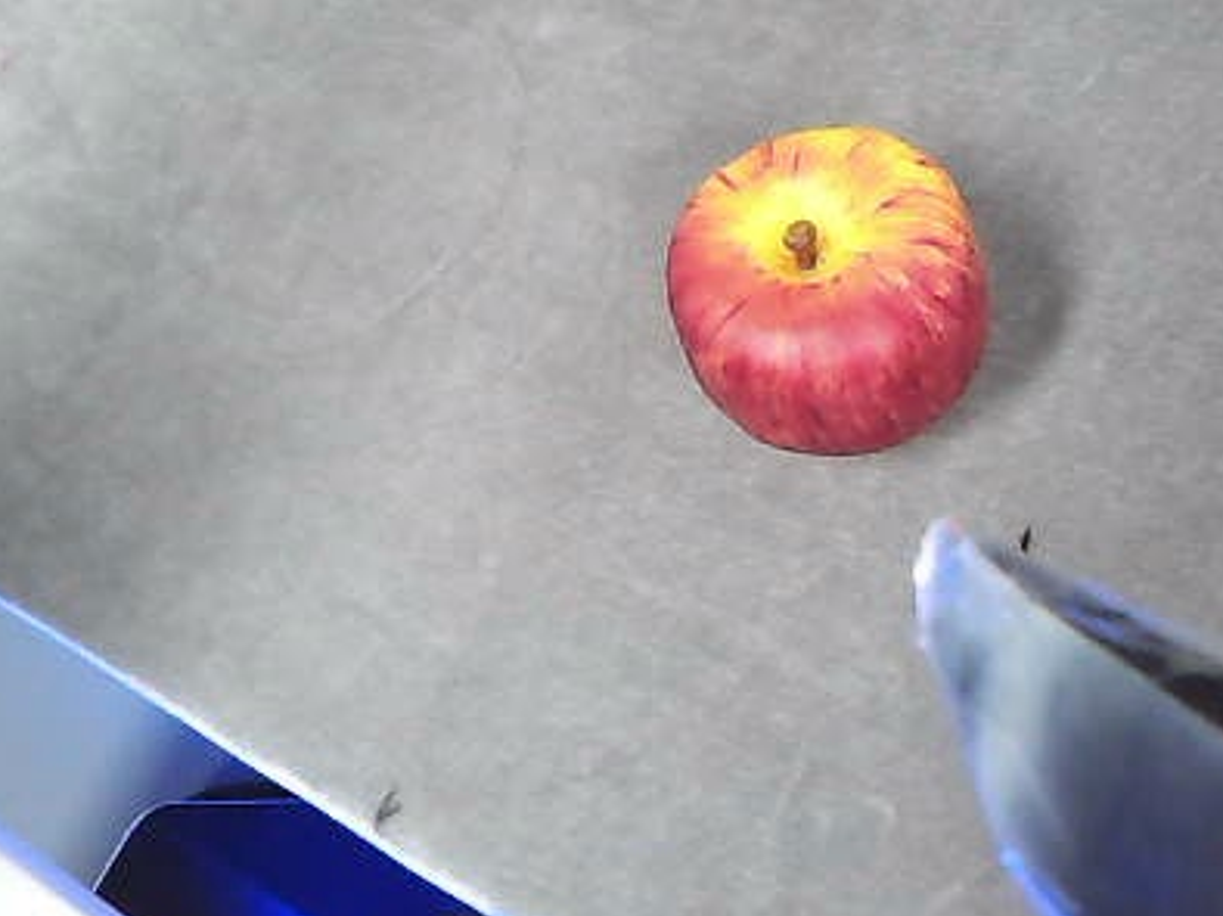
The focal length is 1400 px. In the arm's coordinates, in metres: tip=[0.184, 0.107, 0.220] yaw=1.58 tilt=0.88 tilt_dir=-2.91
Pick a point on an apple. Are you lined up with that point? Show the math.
Apple: pixel (824, 256)
Where the gripper would land, going straight down: (686, 834)
Offset right in the picture ≈ 0.044 m
Offset up in the picture ≈ 0.109 m
Picture right, in the arm's axes = (cos(yaw), sin(yaw)) = (cos(1.58), sin(1.58)) = (-0.009, 1.000)
Picture up, in the arm's axes = (-sin(yaw), cos(yaw)) = (-1.000, -0.009)
Move = offset right * picture right + offset up * picture up = 0.044 * (-0.009, 1.000) + 0.109 * (-1.000, -0.009) = (-0.109, 0.043) m
Goal = tip + move = (0.184, 0.107) + (-0.109, 0.043) = (0.075, 0.150) m
Length of the move = sqrt((-0.109)^2 + 0.043^2) = 0.117 m
Lined up (within 0.02 m)? 0.117 >= 0.02, so no
